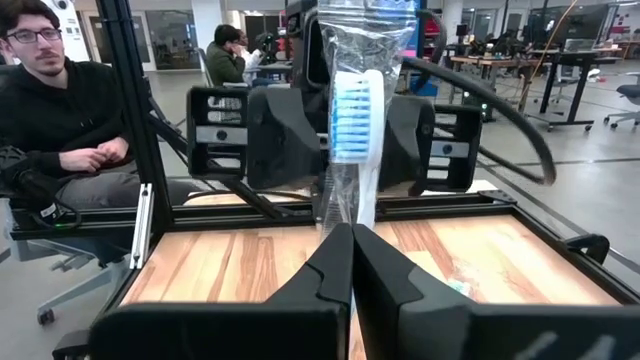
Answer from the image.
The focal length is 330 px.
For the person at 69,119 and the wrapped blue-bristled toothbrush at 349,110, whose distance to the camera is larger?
My answer is the person.
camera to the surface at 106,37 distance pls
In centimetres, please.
50.5 centimetres from the camera.
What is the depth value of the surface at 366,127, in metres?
Its depth is about 0.115 metres.
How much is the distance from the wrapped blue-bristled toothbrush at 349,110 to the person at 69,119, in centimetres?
Roughly 148.8 centimetres.
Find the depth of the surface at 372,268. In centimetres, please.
It's roughly 7.4 centimetres from the lens.
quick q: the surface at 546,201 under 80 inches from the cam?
nope
